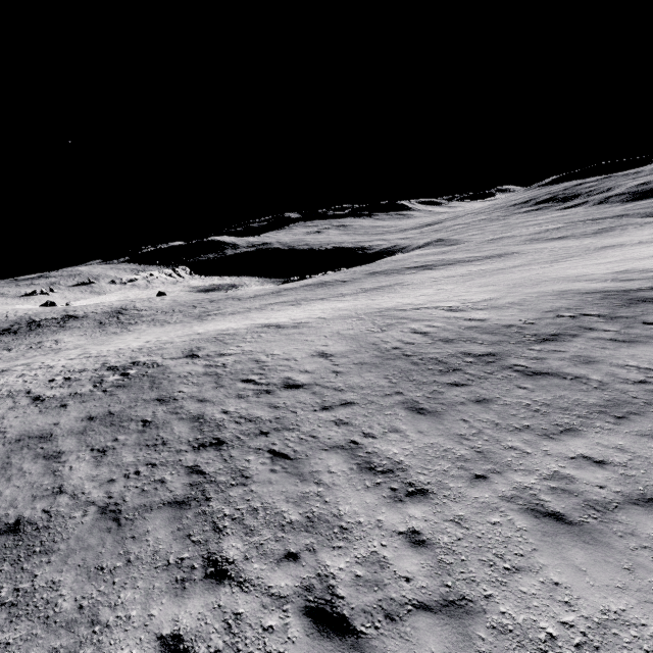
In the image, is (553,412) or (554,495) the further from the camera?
(553,412)

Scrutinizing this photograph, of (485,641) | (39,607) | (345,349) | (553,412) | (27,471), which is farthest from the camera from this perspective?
(345,349)

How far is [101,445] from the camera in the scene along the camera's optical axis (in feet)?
34.4

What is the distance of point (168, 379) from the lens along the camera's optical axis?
15125mm

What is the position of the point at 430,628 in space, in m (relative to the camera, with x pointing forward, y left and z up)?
(4.50, -1.43, -4.16)

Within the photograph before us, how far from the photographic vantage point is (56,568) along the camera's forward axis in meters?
6.44

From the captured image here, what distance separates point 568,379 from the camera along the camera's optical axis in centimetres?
984

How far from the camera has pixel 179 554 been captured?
6.32 metres

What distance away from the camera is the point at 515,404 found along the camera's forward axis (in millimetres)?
9094

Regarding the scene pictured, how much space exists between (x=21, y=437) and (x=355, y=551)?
12.9m

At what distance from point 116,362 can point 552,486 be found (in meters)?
21.3

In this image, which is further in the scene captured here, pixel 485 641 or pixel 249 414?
pixel 249 414

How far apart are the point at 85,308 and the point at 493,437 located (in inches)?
3154

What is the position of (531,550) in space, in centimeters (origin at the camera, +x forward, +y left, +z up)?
(527, -330, -361)

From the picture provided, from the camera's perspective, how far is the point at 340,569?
18.1 feet

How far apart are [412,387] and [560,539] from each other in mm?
5840

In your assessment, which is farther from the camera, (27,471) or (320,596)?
(27,471)

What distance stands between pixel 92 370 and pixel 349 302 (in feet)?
70.5

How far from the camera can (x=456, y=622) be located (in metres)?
4.50

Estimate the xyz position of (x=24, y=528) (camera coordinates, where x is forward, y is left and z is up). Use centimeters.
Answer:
(760, 702, -469)

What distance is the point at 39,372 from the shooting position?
20078mm

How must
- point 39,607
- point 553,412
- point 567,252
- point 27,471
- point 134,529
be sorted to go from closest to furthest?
point 39,607 → point 134,529 → point 553,412 → point 27,471 → point 567,252

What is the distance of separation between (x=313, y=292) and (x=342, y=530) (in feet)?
146
